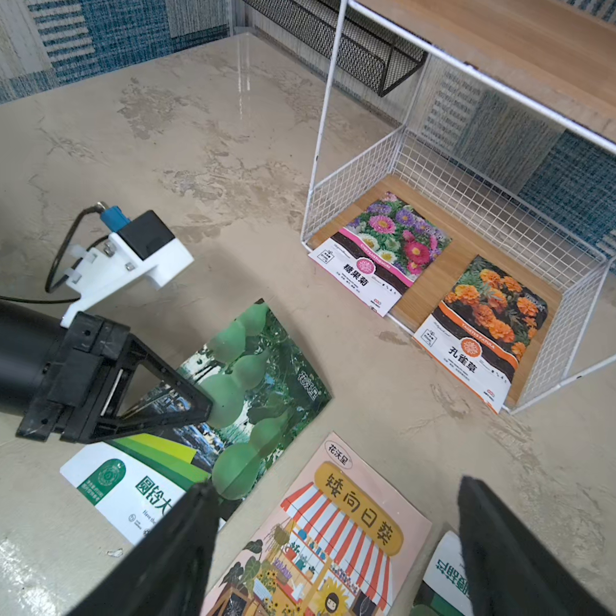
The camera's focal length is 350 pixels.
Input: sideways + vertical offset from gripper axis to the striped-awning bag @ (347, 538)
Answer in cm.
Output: 0.7 centimeters right and 20.2 centimeters down
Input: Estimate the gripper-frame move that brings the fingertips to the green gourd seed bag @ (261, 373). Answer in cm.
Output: 6.8 centimeters left, 9.5 centimeters down and 17.9 centimeters forward
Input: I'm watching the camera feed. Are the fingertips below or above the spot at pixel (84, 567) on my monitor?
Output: above
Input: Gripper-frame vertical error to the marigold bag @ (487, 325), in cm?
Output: 11.7 centimeters down
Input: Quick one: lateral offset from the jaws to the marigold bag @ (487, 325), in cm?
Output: 17.6 centimeters right
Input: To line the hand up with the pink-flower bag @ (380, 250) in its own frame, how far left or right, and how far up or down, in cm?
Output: 5.1 centimeters right and 5.2 centimeters down
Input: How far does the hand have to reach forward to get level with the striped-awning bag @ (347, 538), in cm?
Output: 11.3 centimeters
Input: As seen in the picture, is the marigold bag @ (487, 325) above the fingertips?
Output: yes
